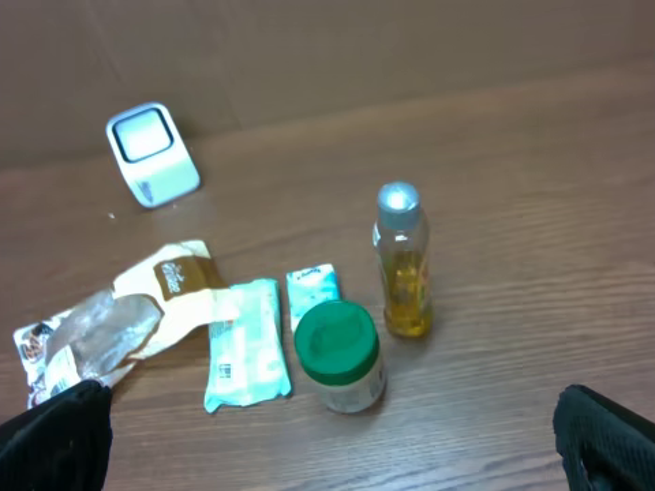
Which is at a greater distance from the camera, point [154, 207] or point [328, 289]?
point [154, 207]
is the camera less than 1000 millimeters away from point [276, 186]
(yes/no)
yes
Tell me by how much point [425, 62] is farther from the camera than point [261, 454]. (Unit: millimeters)
266 millimeters
